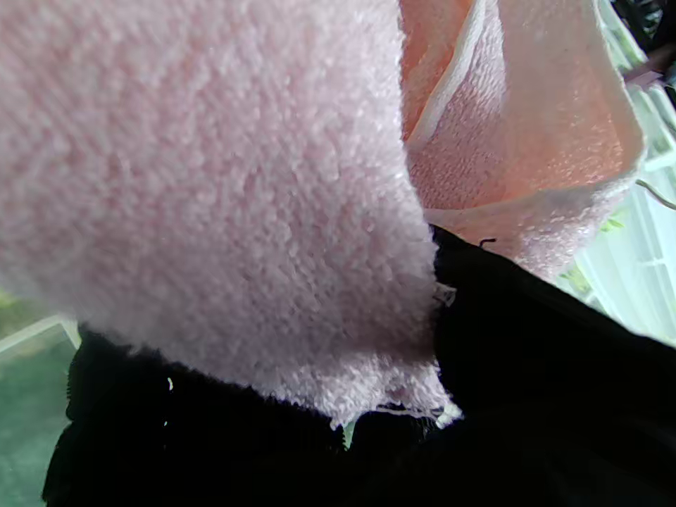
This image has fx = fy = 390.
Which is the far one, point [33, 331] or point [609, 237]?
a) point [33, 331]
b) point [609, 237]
b
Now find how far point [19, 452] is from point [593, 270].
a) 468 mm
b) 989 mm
b
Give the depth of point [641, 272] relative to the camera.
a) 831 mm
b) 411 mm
a
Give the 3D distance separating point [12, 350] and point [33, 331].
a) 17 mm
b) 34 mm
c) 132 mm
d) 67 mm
b
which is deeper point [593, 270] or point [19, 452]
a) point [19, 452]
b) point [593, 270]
b
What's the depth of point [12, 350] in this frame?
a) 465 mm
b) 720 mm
a
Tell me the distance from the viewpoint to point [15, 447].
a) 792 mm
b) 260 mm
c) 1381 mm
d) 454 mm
d
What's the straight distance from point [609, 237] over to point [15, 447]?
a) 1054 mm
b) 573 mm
a
